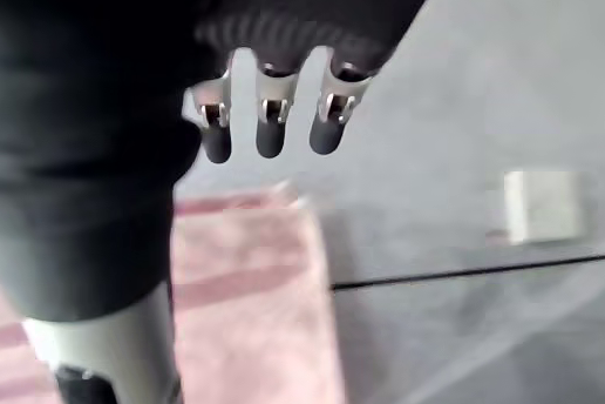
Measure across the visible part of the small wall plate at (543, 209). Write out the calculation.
Physical span ≈ 9.7 cm
Edges: (540, 167), (547, 242)
Span in the image = √((547 − 540)² + (242 − 167)²) = 75 px
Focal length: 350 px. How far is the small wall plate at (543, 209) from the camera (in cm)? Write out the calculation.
Depth = focal length × physical span / span in the image = 350 × 9.7 / 75 = 45.3 cm
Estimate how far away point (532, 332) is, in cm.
43.8
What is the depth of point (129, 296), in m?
0.072
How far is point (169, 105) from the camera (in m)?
0.060
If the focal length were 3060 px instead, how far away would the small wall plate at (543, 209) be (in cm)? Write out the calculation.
Depth = focal length × physical span / span in the image = 3060 × 9.7 / 75 = 395.8 cm
